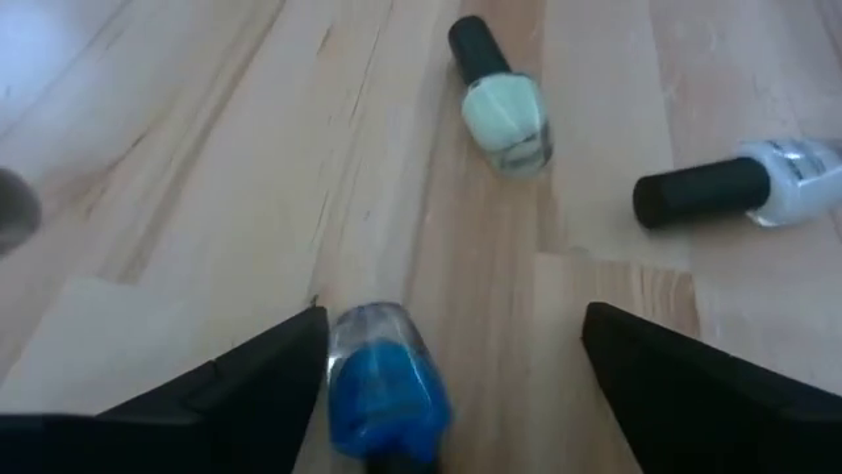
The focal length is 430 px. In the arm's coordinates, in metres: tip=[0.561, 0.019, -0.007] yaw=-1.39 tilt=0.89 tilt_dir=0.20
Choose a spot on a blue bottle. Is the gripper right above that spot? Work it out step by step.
Blue bottle: at (387, 399)
Spot straight below the gripper: (462, 320)
Gap right in the image ~ -0.016 m
Gap up in the image ~ -0.023 m
Image right, in the arm's axes = (cos(yaw), sin(yaw)) = (cos(-1.39), sin(-1.39)) = (0.180, -0.984)
Image up, in the arm's axes = (-sin(yaw), cos(yaw)) = (0.984, 0.180)
Move = gap right * image right + gap up * image up = -0.016 * (0.180, -0.984) + (-0.023) * (0.984, 0.180) = (-0.026, 0.012) m
New position = tip + move = (0.561, 0.019) + (-0.026, 0.012) = (0.535, 0.031) m
Length of the move = sqrt((-0.026)**2 + 0.012**2) = 0.029 m
Lined up (within 0.02 m)? 0.029 >= 0.02, so no
